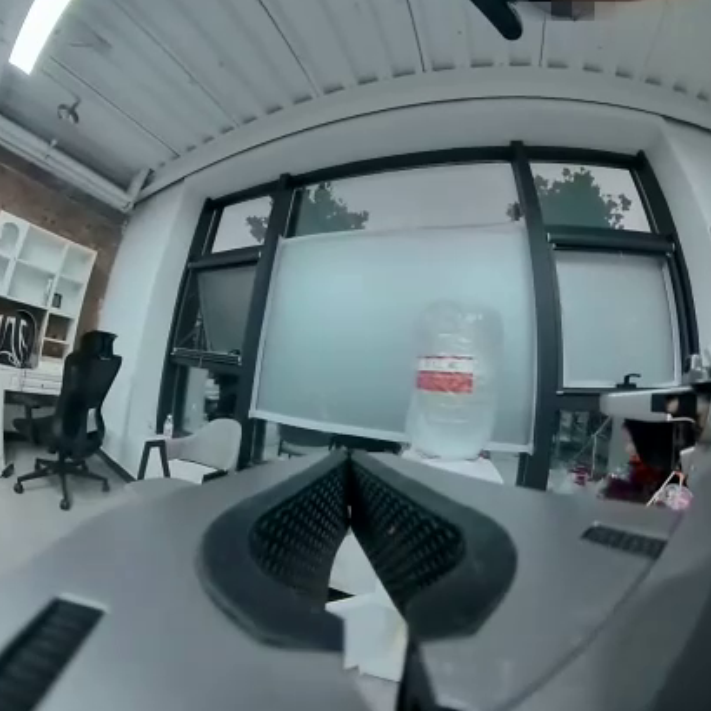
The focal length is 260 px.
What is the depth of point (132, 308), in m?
1.860
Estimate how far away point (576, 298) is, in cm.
107.4
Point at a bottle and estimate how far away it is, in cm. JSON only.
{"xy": [451, 416], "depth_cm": 66.7}
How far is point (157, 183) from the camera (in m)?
2.107
